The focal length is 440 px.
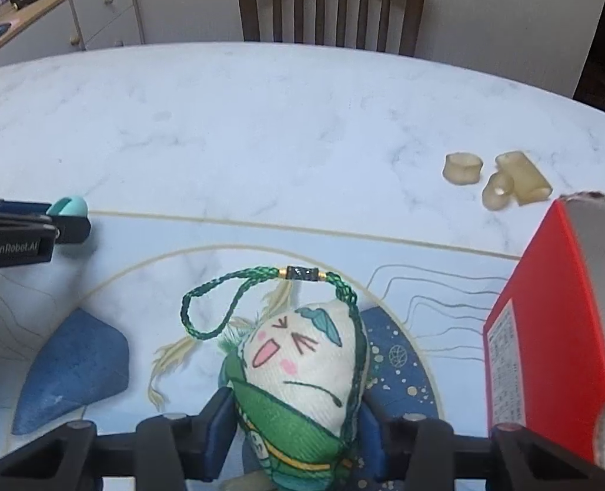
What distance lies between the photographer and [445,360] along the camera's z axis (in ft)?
0.777

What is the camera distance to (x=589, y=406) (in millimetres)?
118

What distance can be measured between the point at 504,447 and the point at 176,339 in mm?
207

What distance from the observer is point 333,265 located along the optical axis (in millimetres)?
281

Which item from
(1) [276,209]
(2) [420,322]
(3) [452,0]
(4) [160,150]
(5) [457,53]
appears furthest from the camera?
(5) [457,53]

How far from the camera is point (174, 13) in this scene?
1096mm

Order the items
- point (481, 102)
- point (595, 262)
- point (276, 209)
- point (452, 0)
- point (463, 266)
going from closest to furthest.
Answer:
point (595, 262) → point (463, 266) → point (276, 209) → point (481, 102) → point (452, 0)

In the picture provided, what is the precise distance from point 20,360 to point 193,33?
3.792ft

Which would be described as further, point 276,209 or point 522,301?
point 276,209

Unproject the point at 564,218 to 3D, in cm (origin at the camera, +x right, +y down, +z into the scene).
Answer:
(10.9, -1.4, 16.0)

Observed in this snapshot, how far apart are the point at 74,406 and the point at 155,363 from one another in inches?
2.21

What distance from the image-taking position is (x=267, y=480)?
7.02 inches

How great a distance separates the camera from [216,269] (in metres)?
0.280

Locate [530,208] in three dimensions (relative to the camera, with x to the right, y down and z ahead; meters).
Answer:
(0.184, -0.034, 0.321)

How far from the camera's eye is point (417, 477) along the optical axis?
0.067 m

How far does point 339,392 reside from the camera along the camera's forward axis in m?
0.123

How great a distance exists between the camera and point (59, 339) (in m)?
0.244

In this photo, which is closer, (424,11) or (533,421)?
(533,421)

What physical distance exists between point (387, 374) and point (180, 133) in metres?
0.278

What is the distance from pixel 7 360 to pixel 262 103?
0.315m

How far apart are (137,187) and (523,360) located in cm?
29.8

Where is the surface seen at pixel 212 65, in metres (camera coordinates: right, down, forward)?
(-0.102, -0.210, 0.469)

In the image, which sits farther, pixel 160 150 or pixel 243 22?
pixel 243 22
